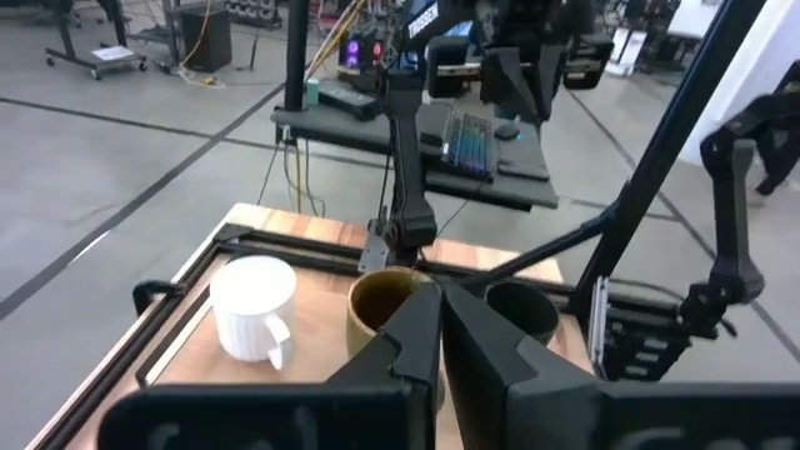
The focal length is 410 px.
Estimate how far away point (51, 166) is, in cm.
244.7
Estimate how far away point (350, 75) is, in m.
1.28
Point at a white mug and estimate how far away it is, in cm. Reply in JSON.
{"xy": [254, 285], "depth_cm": 43.2}
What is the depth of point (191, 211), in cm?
229.0
